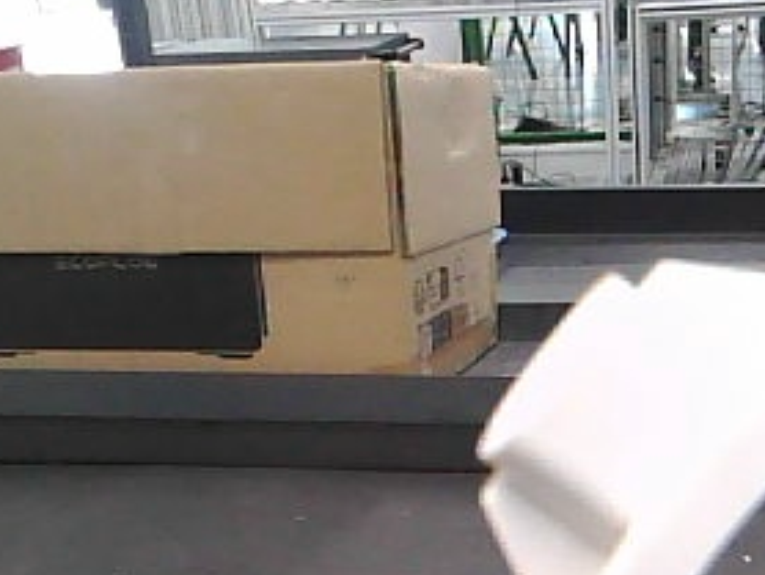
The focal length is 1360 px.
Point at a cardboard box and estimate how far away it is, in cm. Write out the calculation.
Position in the image: (293, 221)
Edge pixels: (148, 70), (148, 367)
Size in pixels = 367 - 70 = 297 px
Physical size ≈ 21.3 cm
Distance from the camera = focal length × physical size / size in pixels = 1360 × 21.3 / 297 = 97.5 cm
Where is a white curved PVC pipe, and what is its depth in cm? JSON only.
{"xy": [692, 386], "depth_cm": 8.7}
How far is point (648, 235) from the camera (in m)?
1.662
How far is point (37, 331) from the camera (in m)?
1.006
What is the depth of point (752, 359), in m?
0.086
